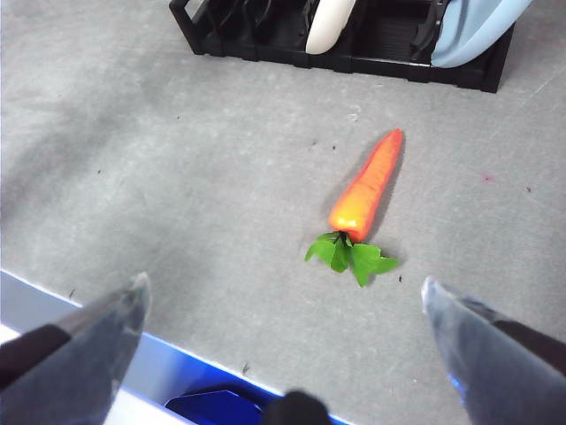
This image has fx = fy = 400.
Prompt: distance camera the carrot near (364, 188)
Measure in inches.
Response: It's about 15.0 inches away.

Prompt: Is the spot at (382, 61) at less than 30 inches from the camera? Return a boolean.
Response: true

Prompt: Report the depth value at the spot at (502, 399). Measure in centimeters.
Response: About 9.5 centimeters.

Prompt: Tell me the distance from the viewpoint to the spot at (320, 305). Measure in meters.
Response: That's 0.372 meters.

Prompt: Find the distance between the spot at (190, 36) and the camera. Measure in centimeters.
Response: Close to 54.4 centimeters.

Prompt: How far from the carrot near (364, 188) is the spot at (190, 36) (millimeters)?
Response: Close to 340 millimeters.

